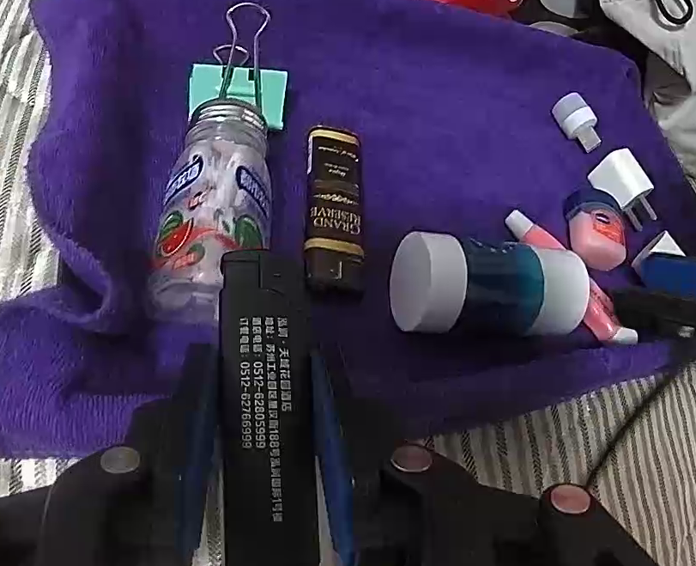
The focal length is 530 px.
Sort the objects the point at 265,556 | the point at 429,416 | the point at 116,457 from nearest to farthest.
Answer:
the point at 116,457 < the point at 265,556 < the point at 429,416

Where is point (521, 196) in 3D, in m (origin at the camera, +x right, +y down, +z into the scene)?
(0.089, -0.042, 0.257)

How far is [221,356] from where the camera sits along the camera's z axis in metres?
0.117

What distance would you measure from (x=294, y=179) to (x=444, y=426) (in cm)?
11.5

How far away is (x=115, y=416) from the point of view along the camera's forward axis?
0.121 m

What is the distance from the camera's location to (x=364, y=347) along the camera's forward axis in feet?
0.624

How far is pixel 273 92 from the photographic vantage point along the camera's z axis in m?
0.214

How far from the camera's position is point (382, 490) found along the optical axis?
80 millimetres

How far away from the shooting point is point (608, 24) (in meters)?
0.356

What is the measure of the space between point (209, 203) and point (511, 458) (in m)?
0.148

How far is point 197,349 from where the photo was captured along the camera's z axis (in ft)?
0.381

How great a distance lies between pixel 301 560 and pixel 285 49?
0.742 feet

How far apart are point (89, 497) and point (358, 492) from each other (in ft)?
0.134

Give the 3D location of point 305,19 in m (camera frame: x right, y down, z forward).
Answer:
(-0.018, -0.132, 0.242)

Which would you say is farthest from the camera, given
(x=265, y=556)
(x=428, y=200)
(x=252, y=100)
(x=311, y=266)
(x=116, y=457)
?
(x=428, y=200)

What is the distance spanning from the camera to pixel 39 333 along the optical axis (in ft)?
0.384

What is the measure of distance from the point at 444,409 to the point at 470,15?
0.741 ft

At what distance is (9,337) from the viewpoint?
11.4 cm

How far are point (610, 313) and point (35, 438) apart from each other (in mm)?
232

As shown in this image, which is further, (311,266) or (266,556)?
(311,266)

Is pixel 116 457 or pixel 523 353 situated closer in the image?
pixel 116 457

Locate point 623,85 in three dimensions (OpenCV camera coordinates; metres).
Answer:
(0.193, -0.125, 0.306)

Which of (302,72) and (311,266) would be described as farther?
(302,72)
